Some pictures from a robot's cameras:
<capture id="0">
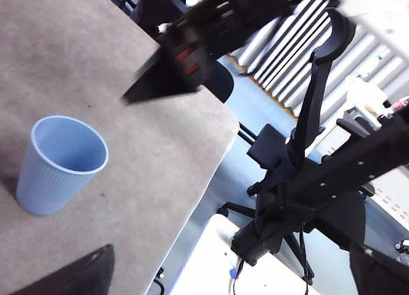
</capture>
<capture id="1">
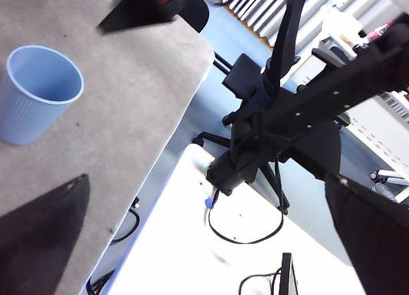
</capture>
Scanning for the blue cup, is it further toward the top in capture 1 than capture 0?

yes

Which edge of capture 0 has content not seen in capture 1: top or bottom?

top

